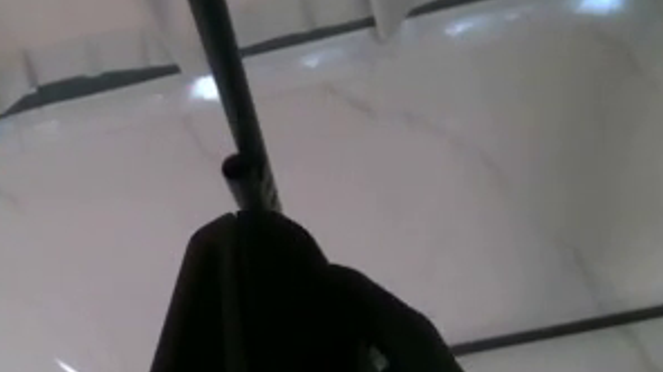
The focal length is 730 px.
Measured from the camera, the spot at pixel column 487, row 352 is 1.20 m away.
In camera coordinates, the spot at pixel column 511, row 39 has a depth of 1.53 m.
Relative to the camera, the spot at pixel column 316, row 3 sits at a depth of 1.53 m.
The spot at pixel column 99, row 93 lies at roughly 1.58 m from the camera.
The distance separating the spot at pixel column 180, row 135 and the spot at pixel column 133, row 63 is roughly 0.20 m.
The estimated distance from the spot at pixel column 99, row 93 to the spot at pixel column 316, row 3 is 0.50 m.
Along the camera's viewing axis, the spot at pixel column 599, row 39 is 1.50 m out.
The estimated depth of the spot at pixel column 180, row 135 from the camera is 1.50 m.
